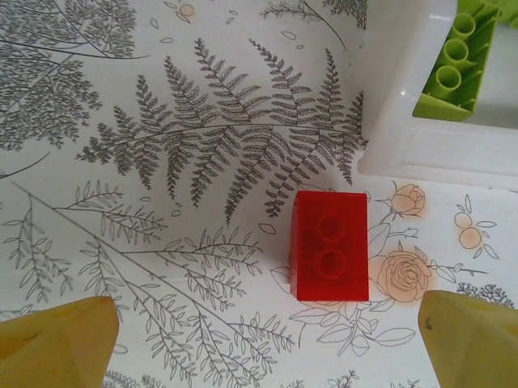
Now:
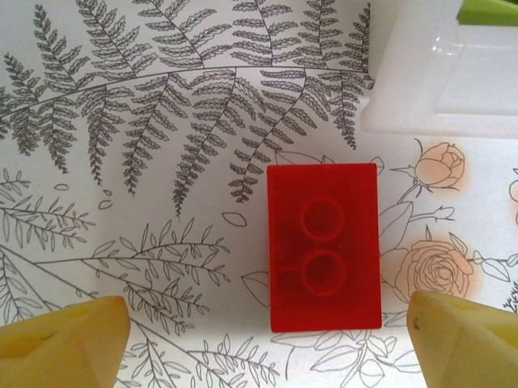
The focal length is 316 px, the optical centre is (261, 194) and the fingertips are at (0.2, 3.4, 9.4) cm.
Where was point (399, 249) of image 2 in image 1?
[380, 256]
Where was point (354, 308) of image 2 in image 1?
[351, 288]
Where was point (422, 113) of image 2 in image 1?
[396, 164]
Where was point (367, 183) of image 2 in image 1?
[362, 206]
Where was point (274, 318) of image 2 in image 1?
[298, 291]
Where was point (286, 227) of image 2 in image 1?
[308, 231]
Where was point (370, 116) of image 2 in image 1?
[363, 164]
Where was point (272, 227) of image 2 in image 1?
[299, 231]
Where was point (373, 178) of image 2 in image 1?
[365, 204]
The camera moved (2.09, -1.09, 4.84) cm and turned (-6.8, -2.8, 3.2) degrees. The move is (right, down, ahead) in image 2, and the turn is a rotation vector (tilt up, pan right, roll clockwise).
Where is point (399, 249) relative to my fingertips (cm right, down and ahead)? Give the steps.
Match in image 1: (380, 256)
Lens distortion: small
With the camera's turn undone = (380, 256) rotated by (6.8, 2.8, -3.2) degrees = (398, 211)
Parallax in y = 211 − 249 = -38 px
Pixels from centre = 211 − 194 = 17 px
Depth = (focal length × move down − pixels from centre × move ahead) / parallax = (316 × (-1.09) − 17 × 4.84) / (-38) = (-344.44 − 82.28) / (-38) = -426.72 / (-38) = 11.2 cm
Right of the camera = (x − centre x) × depth / focal length = (399 − 261) × 11.2 / 316 = 4.9 cm
Down from the camera = (y − centre y) × depth / focal length = (249 − 194) × 11.2 / 316 = 1.9 cm
Offset = (right, down, depth) − fingertips = (4.9, 1.9, 11.2) − (0.2, 3.4, 9.4) = (4.7, -1.5, 1.8) cm
Between the fingers? no
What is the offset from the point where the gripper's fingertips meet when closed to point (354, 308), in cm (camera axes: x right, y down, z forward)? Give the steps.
Match in image 1: (351, 288)
Lens distortion: small
With the camera's turn undone = (351, 288) rotated by (6.8, 2.8, -3.2) degrees = (369, 244)
Parallax in y = 244 − 308 = -64 px
Pixels from centre = 244 − 194 = 50 px
Depth = (focal length × move down − pixels from centre × move ahead) / parallax = (316 × (-1.09) − 50 × 4.84) / (-64) = (-344.44 − 242) / (-64) = -586.44 / (-64) = 9.2 cm
Right of the camera = (x − centre x) × depth / focal length = (354 − 261) × 9.2 / 316 = 2.7 cm
Down from the camera = (y − centre y) × depth / focal length = (308 − 194) × 9.2 / 316 = 3.3 cm
Offset = (right, down, depth) − fingertips = (2.7, 3.3, 9.2) − (0.2, 3.4, 9.4) = (2.5, -0.1, -0.2) cm
Between the fingers? maybe
